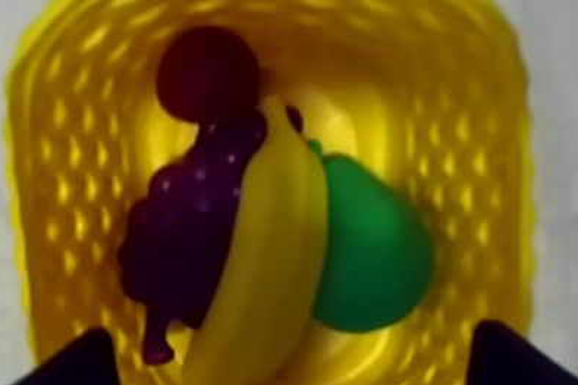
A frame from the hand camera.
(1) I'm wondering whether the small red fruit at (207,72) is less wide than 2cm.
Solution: Nope.
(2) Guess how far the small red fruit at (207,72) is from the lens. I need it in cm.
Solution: 23.1
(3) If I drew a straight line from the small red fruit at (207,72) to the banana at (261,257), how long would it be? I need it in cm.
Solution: 8.3
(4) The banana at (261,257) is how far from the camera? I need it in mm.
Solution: 210
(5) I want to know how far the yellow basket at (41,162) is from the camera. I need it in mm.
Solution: 188
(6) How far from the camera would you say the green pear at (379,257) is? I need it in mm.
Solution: 239
